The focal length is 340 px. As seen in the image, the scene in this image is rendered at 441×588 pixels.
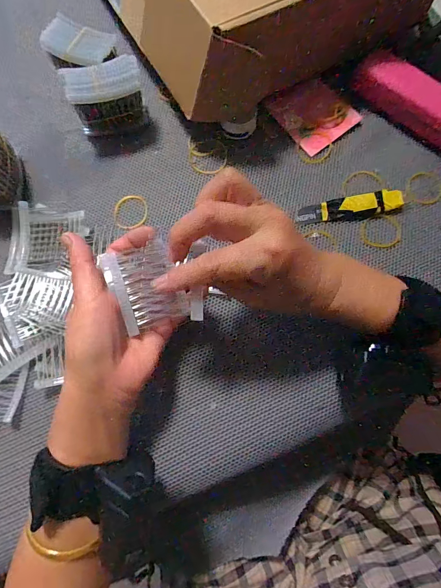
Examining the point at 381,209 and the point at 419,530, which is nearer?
the point at 381,209

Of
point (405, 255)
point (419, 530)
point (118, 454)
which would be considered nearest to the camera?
point (118, 454)

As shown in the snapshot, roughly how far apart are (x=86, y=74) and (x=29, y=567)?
1.280 ft

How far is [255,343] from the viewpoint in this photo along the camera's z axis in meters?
0.31

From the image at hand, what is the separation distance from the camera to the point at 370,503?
0.40 m

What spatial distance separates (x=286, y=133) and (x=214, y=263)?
21.8 centimetres

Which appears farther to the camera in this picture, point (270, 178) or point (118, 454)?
point (270, 178)

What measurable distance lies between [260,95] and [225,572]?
46.7 cm

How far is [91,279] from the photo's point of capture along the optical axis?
23.2cm

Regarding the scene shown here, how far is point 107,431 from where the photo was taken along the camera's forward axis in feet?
0.76

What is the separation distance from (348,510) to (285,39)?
1.639ft

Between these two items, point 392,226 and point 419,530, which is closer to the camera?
point 392,226

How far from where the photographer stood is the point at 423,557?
0.815 ft

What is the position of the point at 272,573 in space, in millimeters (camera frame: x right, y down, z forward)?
(52, 282, 355)

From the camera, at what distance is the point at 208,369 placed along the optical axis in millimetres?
315

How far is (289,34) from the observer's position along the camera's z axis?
31.7 cm

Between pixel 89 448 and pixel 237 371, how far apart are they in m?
0.14

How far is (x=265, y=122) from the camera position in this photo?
0.34m

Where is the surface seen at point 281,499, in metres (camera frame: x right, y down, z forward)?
(0.062, 0.208, 0.355)

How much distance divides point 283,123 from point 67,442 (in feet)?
1.11

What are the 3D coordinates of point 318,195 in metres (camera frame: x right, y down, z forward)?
(0.096, -0.096, 0.332)

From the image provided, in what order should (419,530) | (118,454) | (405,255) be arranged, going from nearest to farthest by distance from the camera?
(118,454) → (405,255) → (419,530)

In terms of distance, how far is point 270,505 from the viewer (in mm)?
351
